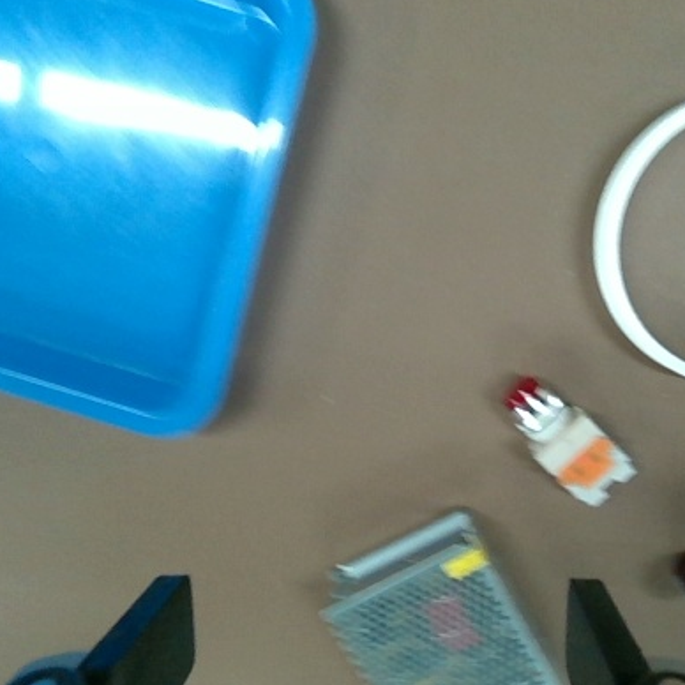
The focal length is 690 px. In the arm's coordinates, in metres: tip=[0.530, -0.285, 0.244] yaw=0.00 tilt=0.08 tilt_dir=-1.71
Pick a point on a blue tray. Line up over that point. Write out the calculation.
Blue tray: pixel (76, 97)
Where the gripper would land: (410, 396)
Gap right in the image ≈ -0.182 m
Gap up in the image ≈ 0.173 m
Image right, in the arm's axes = (cos(yaw), sin(yaw)) = (cos(0.00), sin(0.00)) = (1.000, 0.000)
Image up, in the arm's axes = (-sin(yaw), cos(yaw)) = (0.000, 1.000)
Move = gap right × image right + gap up × image up = -0.182 × (1.000, 0.000) + 0.173 × (0.000, 1.000) = (-0.182, 0.173) m
Goal = tip + move = (0.530, -0.285) + (-0.182, 0.173) = (0.348, -0.112) m
Distance to move = √((-0.182)² + 0.173²) = 0.251 m
Already lined up (within 0.02 m)? 0.251 ≥ 0.02, so no
